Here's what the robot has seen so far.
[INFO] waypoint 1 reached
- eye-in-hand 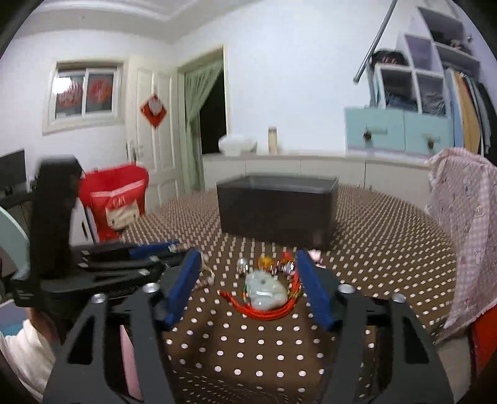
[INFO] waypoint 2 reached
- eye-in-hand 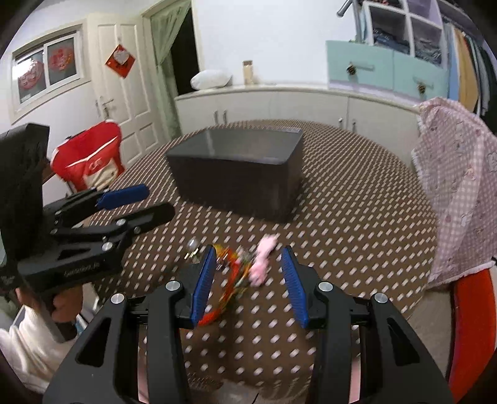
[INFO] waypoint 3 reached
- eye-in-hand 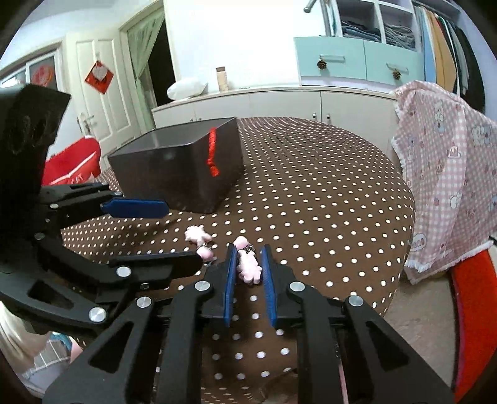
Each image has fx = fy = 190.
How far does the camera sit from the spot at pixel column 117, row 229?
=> Around 17.3 centimeters.
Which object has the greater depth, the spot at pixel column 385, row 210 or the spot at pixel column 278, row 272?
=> The spot at pixel column 385, row 210.
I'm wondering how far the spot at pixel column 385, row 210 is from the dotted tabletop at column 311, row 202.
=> Around 7.1 centimeters.
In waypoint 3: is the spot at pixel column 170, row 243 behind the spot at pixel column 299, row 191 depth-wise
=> No.
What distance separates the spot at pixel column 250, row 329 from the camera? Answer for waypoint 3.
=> Around 8.8 centimeters.
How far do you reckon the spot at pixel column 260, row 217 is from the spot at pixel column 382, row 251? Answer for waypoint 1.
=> Around 15.1 centimeters.
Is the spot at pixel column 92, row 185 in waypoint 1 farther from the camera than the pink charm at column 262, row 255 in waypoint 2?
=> Yes.
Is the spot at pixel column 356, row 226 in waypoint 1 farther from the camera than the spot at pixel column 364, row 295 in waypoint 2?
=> Yes.
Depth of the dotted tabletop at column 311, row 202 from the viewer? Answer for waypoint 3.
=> Around 16.7 centimeters.
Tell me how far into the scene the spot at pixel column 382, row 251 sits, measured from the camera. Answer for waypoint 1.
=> Around 17.4 centimeters.
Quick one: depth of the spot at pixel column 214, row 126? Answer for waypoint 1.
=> Around 237.9 centimeters.
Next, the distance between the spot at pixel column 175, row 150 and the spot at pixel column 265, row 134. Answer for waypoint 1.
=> Around 122.8 centimeters.
